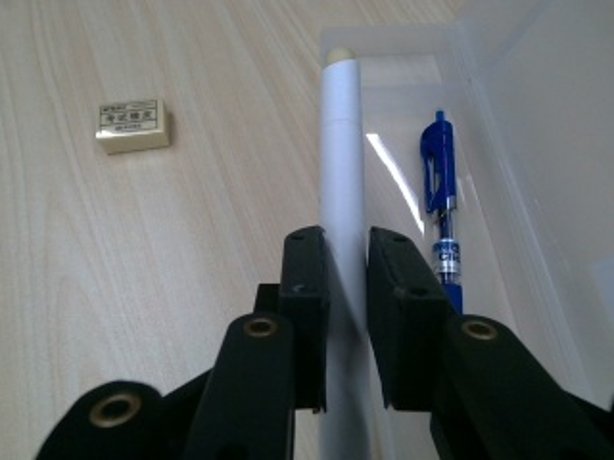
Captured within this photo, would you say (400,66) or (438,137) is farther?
(400,66)

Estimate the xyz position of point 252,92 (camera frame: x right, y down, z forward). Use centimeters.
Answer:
(-3.0, -7.5, 22.6)

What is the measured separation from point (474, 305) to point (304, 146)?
111 mm

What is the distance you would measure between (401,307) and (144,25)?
246mm

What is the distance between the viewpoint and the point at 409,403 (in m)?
0.071

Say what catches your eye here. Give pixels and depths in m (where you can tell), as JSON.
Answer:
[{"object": "white cylindrical stick", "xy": [342, 163], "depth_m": 0.095}, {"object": "clear plastic case", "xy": [568, 144]}, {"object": "blue pen", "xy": [440, 192], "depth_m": 0.195}, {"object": "small cream eraser", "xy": [135, 125], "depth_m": 0.199}]

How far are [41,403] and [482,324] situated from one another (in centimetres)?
17.0

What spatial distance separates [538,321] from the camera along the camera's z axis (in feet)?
0.602

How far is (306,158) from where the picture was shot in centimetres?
21.1

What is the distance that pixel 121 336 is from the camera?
17.2 centimetres

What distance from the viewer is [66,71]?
22.6 centimetres

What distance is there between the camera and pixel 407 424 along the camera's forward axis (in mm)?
164

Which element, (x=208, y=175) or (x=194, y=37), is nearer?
(x=208, y=175)

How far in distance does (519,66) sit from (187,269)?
174 mm

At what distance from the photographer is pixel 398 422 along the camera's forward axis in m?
0.164

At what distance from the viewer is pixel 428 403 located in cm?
7.1

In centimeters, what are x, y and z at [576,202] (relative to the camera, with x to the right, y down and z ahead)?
(10.4, -1.1, 16.1)

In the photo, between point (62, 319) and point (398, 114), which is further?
point (398, 114)
